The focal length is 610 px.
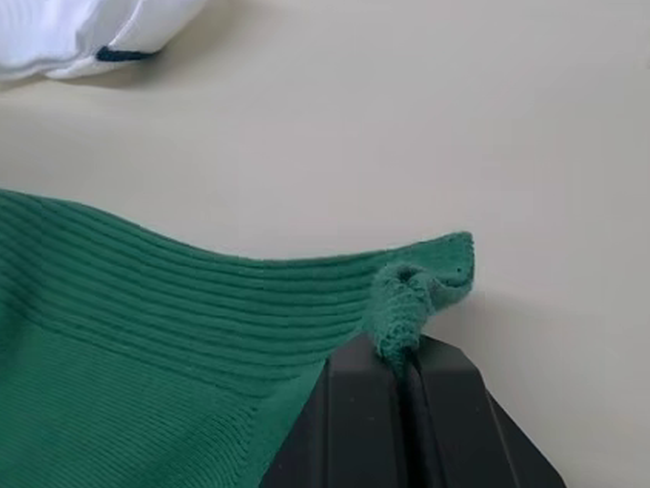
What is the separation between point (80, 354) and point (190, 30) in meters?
0.166

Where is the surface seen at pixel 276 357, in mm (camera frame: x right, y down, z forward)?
(-11, 26, 136)

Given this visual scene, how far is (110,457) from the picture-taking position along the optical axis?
5.06 inches

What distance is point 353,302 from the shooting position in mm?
135

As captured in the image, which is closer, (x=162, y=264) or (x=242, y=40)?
(x=162, y=264)

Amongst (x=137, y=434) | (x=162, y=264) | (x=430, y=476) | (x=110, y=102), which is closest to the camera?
(x=430, y=476)

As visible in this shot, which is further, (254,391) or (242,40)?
(242,40)

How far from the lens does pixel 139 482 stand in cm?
12.4

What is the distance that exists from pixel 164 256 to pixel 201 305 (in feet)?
0.065

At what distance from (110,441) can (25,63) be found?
177mm

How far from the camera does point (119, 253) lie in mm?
163

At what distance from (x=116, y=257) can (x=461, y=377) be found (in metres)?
0.116

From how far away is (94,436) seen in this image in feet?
0.436

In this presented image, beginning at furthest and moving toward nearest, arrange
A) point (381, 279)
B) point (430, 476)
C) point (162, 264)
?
point (162, 264) > point (381, 279) > point (430, 476)

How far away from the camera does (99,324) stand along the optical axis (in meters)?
0.154

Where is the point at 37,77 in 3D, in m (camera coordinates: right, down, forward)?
(-0.119, -0.068, 0.255)

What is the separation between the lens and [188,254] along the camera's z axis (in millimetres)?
159

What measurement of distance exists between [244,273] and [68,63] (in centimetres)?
14.5

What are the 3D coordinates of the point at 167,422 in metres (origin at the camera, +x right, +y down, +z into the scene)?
(-0.035, 0.039, 0.131)

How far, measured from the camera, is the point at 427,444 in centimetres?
6.4

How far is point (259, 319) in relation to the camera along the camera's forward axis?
143mm

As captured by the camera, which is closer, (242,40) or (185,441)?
(185,441)
